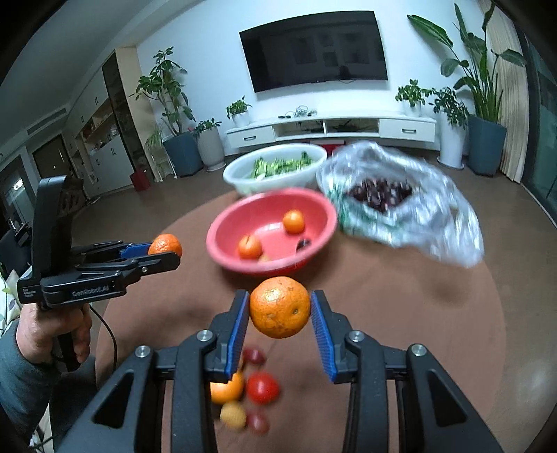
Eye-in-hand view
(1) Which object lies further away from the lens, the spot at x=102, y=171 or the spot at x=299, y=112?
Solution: spot at x=102, y=171
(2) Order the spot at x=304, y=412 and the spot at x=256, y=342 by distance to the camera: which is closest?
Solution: spot at x=304, y=412
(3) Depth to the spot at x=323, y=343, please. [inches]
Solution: 3
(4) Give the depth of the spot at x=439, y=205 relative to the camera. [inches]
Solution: 9
